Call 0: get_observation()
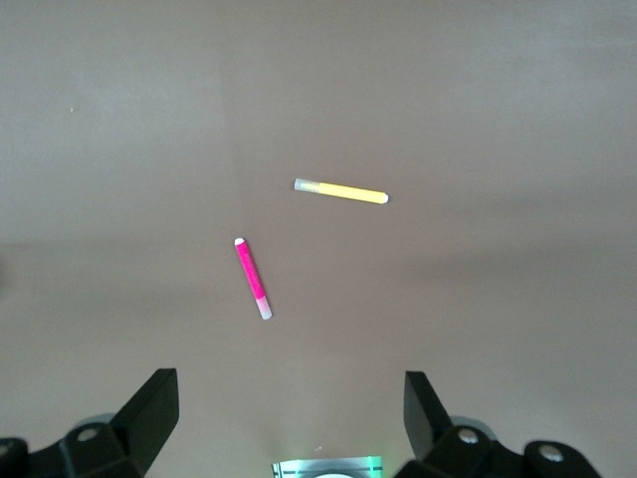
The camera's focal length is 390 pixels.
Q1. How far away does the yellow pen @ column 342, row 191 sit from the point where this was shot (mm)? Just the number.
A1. 540

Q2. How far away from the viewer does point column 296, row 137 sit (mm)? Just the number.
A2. 527

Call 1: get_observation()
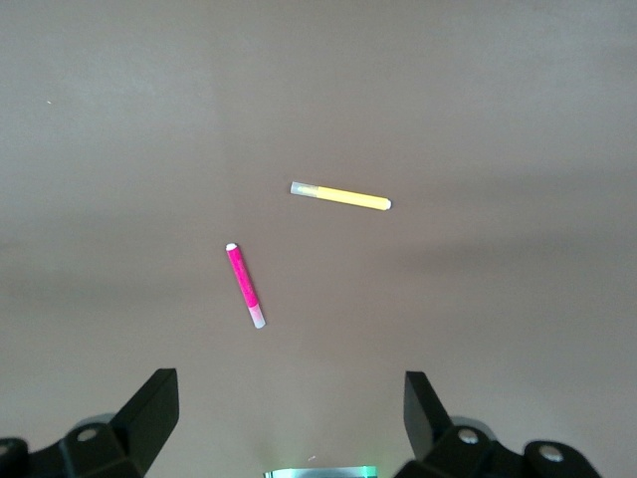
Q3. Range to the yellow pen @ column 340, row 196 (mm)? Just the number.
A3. 504

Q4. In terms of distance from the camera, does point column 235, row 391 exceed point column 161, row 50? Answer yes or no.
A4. yes

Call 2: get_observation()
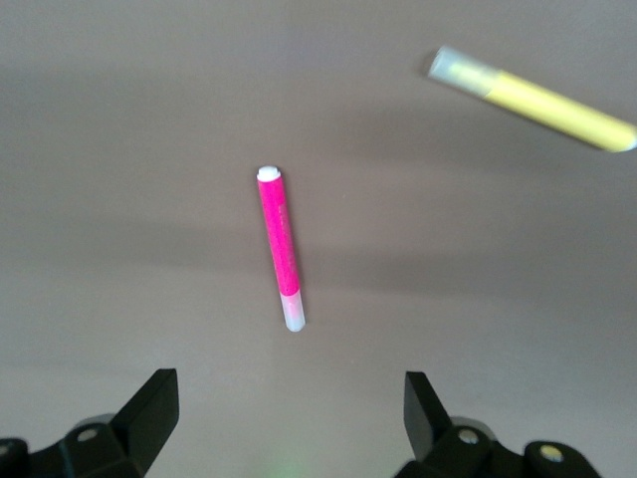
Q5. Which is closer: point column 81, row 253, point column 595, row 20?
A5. point column 595, row 20

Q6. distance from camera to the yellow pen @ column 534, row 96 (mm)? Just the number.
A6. 217

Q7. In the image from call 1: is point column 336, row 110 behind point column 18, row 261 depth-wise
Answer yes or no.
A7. no

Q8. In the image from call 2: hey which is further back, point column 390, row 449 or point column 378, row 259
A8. point column 390, row 449

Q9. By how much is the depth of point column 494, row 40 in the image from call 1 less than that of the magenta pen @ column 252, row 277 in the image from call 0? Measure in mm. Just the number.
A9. 134

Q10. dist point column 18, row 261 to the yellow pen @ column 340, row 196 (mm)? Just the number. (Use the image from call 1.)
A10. 478

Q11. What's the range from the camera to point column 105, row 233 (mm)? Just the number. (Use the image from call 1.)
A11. 537

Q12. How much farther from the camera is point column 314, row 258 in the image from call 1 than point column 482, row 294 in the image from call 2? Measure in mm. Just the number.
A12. 248

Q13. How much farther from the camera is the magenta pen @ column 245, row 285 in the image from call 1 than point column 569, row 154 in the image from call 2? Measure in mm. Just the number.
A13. 311

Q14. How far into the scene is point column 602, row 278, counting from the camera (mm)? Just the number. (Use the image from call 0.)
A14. 565

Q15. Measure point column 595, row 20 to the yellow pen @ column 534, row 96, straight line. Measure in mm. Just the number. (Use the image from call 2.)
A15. 45

